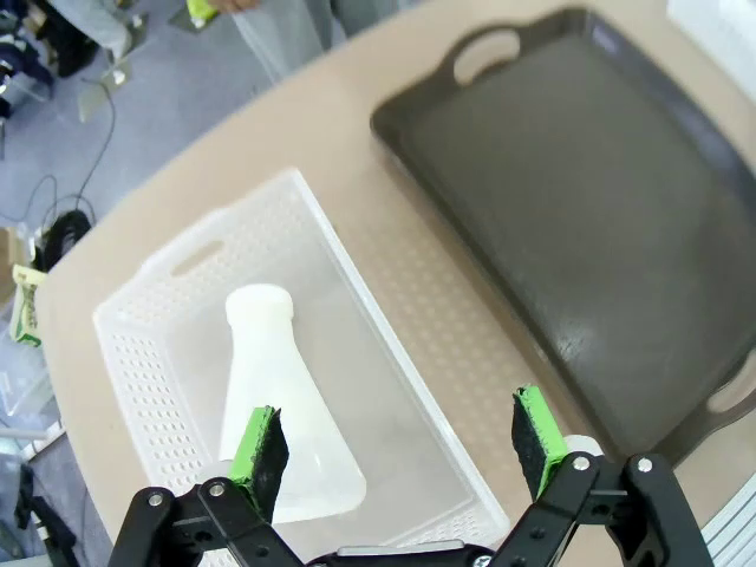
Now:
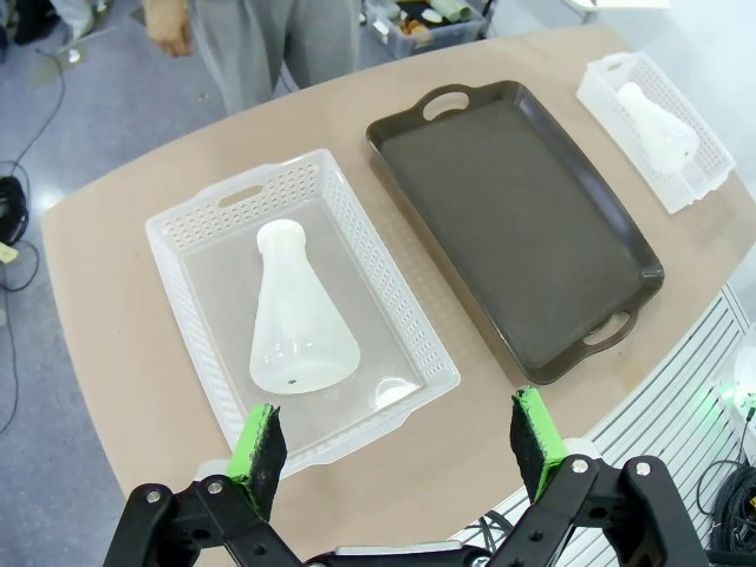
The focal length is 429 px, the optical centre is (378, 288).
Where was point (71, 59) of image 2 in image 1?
[117, 81]
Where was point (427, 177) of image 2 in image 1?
[469, 172]
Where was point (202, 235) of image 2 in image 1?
[174, 309]
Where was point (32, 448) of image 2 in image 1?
hidden
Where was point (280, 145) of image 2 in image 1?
[264, 163]
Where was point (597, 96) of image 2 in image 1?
[693, 12]
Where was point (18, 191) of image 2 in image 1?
[84, 224]
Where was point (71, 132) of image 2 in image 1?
[129, 153]
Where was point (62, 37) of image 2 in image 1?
[103, 61]
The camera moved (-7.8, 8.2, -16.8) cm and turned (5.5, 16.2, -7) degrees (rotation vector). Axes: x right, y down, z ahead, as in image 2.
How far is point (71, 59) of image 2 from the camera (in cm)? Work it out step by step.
Same point in image 1: (117, 81)
Lens distortion: too large to triangulate
Depth ≈ 163.5 cm
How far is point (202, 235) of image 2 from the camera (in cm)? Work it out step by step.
Same point in image 1: (174, 309)
Lens distortion: too large to triangulate
Depth ≈ 45.7 cm
